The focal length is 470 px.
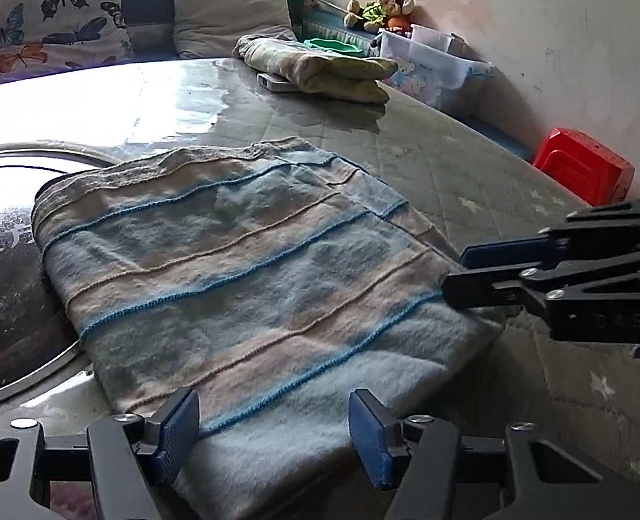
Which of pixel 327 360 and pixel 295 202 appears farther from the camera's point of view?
pixel 295 202

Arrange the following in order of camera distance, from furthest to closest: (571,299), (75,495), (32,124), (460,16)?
(460,16) > (32,124) > (571,299) > (75,495)

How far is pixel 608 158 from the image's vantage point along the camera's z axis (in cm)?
131.2

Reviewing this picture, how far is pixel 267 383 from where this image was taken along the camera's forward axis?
18.2 cm

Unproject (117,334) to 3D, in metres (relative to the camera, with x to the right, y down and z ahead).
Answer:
(-0.083, 0.030, 0.179)

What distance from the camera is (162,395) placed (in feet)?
0.540

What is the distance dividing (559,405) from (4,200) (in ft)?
1.253

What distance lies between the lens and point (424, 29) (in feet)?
5.706

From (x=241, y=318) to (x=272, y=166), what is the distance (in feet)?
0.404

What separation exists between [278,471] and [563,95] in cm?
191.7

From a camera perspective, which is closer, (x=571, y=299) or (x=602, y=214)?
(x=571, y=299)

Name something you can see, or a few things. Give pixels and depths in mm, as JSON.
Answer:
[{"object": "striped towel", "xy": [247, 284], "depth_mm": 225}]

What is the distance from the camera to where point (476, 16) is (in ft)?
5.862

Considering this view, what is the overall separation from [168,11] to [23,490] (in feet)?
7.298

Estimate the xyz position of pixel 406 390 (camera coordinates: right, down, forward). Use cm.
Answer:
(3.7, 5.4, 18.9)

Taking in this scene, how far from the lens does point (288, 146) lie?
1.098ft

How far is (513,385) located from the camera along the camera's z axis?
0.238m

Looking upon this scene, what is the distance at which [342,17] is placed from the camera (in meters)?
2.152
